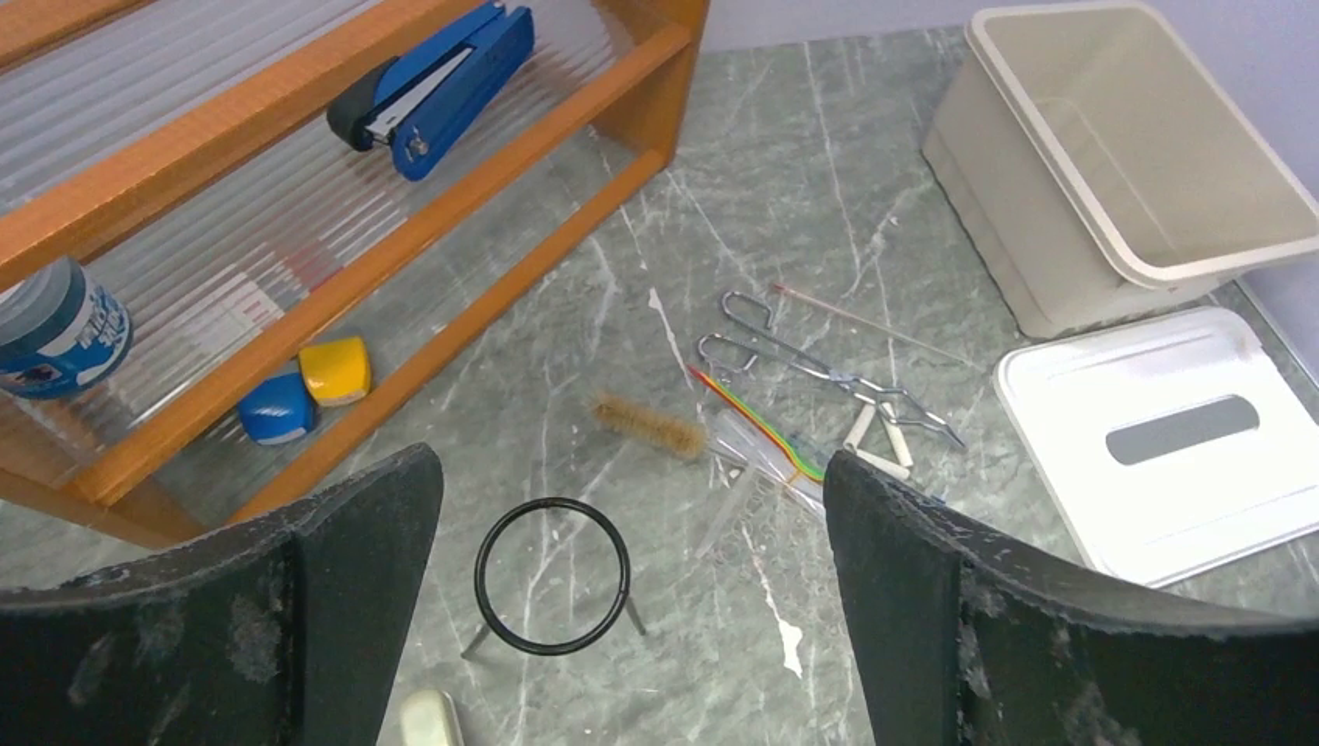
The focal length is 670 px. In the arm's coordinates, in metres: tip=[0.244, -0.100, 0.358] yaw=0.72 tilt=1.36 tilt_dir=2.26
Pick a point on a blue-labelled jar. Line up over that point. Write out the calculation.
Blue-labelled jar: at (66, 325)
Going straight down, the gripper lands at: (572, 630)
Gap right in the picture ~ -0.245 m
Gap up in the picture ~ 0.103 m
Picture right, in the arm's axes = (cos(yaw), sin(yaw)) = (cos(0.72), sin(0.72)) = (0.752, 0.659)
Picture up, in the arm's axes = (-sin(yaw), cos(yaw)) = (-0.659, 0.752)
Move = gap right * picture right + gap up * picture up = -0.245 * (0.752, 0.659) + 0.103 * (-0.659, 0.752) = (-0.252, -0.084) m
Target = tip + move = (0.244, -0.100) + (-0.252, -0.084) = (-0.008, -0.184) m
Length of the move = sqrt((-0.252)**2 + (-0.084)**2) = 0.266 m
Lined up before moving (within 0.02 m)? 0.266 >= 0.02, so no
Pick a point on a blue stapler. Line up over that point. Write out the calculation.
Blue stapler: at (409, 108)
Going straight down, the gripper lands at: (572, 630)
Gap right in the picture ~ -0.124 m
Gap up in the picture ~ 0.277 m
Picture right, in the arm's axes = (cos(yaw), sin(yaw)) = (cos(0.72), sin(0.72)) = (0.752, 0.659)
Picture up, in the arm's axes = (-sin(yaw), cos(yaw)) = (-0.659, 0.752)
Move = gap right * picture right + gap up * picture up = -0.124 * (0.752, 0.659) + 0.277 * (-0.659, 0.752) = (-0.276, 0.127) m
Target = tip + move = (0.244, -0.100) + (-0.276, 0.127) = (-0.032, 0.027) m
Length of the move = sqrt((-0.276)**2 + 0.127**2) = 0.304 m
Lined up before moving (within 0.02 m)? 0.304 >= 0.02, so no
